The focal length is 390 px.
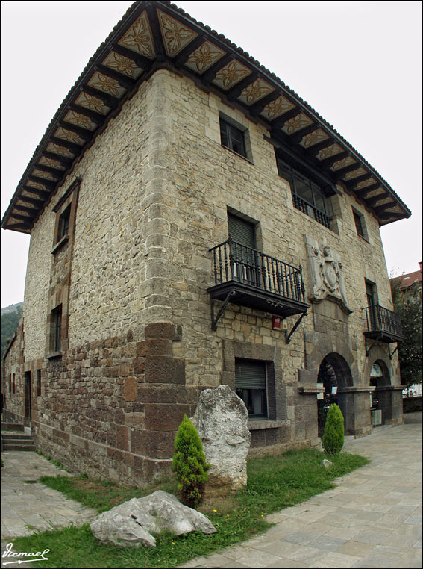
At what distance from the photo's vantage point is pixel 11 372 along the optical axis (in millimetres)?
15453

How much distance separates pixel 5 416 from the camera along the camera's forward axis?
1523 cm

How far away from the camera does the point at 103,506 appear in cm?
543

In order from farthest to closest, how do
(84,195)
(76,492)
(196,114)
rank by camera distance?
(84,195), (196,114), (76,492)

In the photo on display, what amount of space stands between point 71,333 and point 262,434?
5.04m

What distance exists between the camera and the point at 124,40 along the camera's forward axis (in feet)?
23.7

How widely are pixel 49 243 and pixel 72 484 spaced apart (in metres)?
7.63

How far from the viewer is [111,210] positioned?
813 centimetres

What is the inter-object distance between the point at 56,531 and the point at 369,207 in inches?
548

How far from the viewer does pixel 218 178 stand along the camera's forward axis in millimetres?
7984

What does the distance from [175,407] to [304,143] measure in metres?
8.22

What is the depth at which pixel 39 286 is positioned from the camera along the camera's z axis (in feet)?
41.2

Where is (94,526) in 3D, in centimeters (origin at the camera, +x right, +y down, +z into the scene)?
(-124, 256, 407)

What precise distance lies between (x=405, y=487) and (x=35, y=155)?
11288 mm

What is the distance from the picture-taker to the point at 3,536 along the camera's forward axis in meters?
4.32

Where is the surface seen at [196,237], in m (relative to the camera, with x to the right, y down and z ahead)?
(-0.27, -0.87, 7.07)

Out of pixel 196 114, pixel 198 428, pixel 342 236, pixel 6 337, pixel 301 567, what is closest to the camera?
pixel 301 567

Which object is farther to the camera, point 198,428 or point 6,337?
point 6,337

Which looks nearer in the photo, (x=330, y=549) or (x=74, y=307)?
(x=330, y=549)

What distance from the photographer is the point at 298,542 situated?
3893 mm

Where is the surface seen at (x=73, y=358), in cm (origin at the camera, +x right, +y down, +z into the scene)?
(-323, 172, 901)

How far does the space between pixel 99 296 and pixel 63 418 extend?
345 cm

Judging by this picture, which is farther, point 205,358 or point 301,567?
point 205,358
